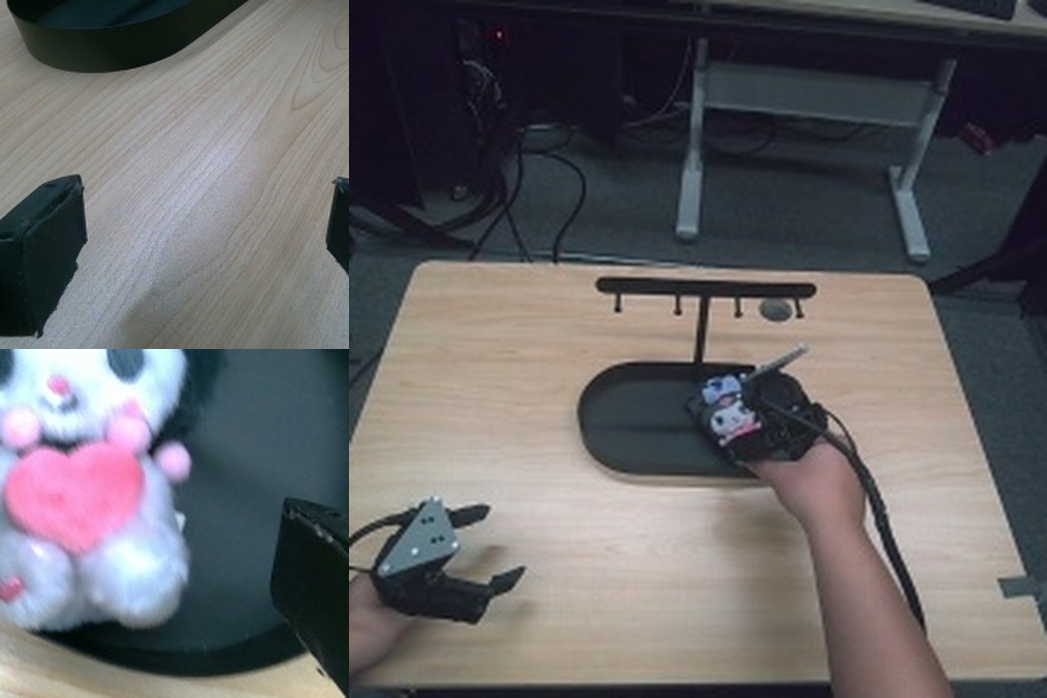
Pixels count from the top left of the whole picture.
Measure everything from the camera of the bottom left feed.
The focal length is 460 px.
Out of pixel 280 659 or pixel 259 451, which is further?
pixel 259 451

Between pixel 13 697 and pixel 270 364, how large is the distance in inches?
5.54

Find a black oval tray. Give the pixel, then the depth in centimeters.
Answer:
(318, 394), 16.9 centimeters

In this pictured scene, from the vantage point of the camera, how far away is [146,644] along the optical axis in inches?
5.73

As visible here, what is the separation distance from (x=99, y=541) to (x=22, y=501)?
0.064ft

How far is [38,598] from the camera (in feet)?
0.331

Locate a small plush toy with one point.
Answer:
(83, 438)

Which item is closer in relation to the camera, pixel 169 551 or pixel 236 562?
pixel 169 551

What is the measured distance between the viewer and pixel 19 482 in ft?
0.320

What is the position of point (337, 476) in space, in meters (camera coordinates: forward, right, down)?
(0.167, 0.054, -0.016)

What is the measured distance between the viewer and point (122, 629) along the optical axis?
144mm

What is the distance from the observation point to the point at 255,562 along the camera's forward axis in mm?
158

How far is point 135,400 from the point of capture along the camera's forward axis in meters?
0.107

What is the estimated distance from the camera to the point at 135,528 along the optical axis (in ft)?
0.331

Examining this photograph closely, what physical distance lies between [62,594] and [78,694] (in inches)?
2.18

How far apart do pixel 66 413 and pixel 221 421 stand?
0.232 feet

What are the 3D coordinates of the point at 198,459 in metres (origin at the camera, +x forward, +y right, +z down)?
(0.157, 0.007, -0.022)

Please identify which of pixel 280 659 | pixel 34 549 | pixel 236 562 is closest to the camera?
pixel 34 549

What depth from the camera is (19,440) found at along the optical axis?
10.1 centimetres
